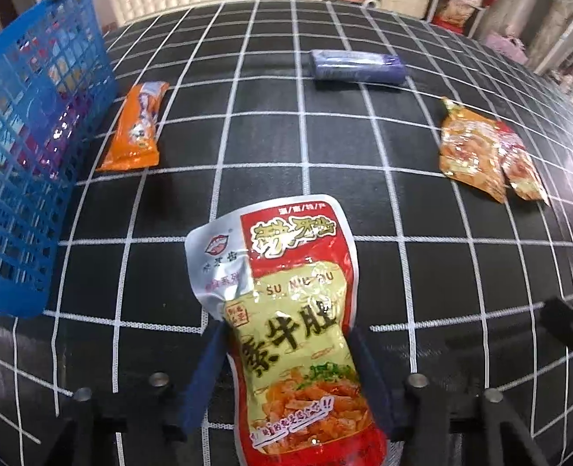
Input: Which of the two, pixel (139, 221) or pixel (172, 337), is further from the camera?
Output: pixel (139, 221)
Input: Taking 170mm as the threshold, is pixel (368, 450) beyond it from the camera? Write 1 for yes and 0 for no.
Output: 0
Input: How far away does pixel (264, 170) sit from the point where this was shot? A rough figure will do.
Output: 142mm
